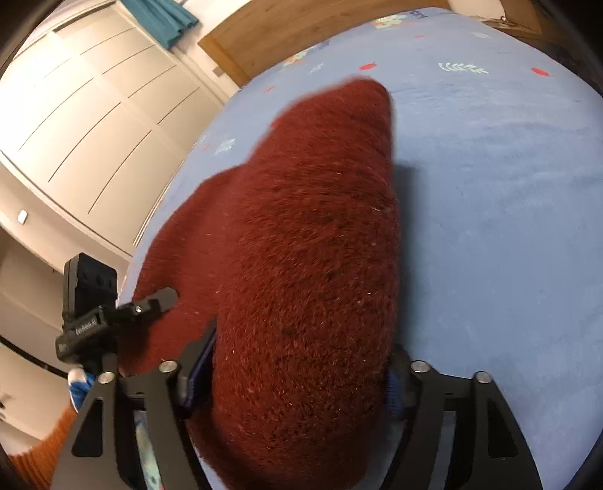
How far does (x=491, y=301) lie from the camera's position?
116 millimetres

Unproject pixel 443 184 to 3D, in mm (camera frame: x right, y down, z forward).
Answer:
(133, -66, 176)

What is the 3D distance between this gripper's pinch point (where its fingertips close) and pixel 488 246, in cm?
14.8

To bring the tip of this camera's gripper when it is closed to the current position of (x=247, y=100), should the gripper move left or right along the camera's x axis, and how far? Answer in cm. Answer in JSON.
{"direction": "left", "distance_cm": 21.6}

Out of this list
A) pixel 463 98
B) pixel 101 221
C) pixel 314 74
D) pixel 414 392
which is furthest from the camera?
pixel 101 221

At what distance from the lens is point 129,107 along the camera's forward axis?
0.903 meters

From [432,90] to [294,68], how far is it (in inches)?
31.05

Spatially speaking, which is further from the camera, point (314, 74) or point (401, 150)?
point (314, 74)

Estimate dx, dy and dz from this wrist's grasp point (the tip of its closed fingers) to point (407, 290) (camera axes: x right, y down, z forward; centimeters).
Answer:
(7.8, -1.2, 2.7)

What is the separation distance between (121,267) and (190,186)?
3.775 feet

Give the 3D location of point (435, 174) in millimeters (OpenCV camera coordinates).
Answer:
(131, -79, 186)

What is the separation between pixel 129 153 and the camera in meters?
0.956

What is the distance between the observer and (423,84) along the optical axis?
0.266m

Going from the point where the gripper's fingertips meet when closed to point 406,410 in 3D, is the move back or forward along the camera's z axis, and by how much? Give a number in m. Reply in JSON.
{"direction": "back", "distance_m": 0.071}

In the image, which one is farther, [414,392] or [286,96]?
[286,96]

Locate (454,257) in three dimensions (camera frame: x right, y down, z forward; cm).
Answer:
(11.6, 0.0, 14.6)

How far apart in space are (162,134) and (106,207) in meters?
0.599

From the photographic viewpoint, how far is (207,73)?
1326 millimetres

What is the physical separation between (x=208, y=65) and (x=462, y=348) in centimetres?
208.2

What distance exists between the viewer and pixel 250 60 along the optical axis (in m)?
1.163

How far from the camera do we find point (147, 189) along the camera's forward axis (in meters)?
1.078

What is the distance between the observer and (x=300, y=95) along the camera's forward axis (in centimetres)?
48.3

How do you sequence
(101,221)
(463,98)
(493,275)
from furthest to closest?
(101,221)
(463,98)
(493,275)

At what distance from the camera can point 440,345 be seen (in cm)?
12.5

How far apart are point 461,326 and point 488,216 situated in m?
0.092

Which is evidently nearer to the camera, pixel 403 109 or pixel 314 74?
pixel 403 109
